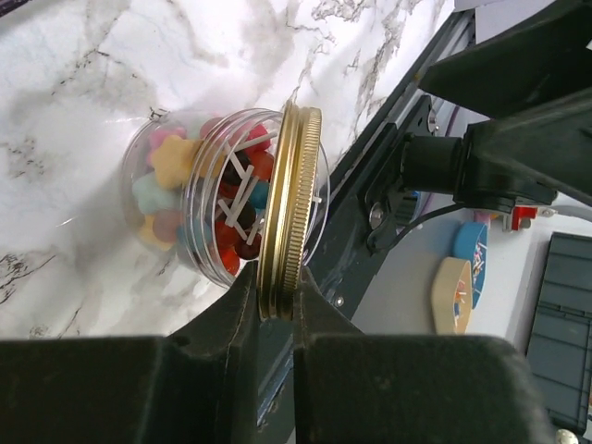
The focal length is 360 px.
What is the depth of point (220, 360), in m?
0.060
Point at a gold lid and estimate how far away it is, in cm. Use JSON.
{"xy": [299, 141], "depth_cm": 11.3}
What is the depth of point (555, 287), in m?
2.282
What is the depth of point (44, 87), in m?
0.137
